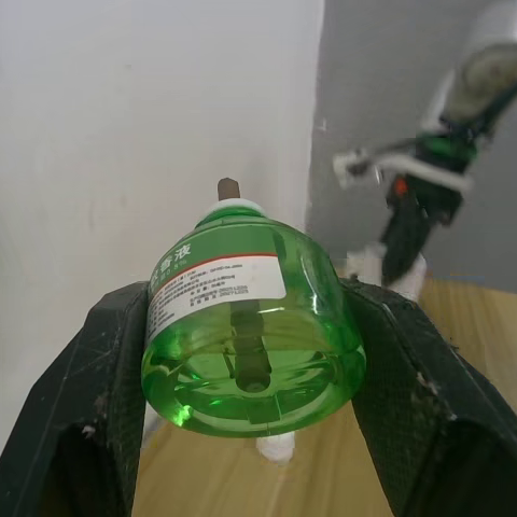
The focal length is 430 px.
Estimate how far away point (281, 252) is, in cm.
7.8
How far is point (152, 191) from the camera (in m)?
0.284
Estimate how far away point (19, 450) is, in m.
0.056
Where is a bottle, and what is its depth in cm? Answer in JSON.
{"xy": [255, 354], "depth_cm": 7.2}
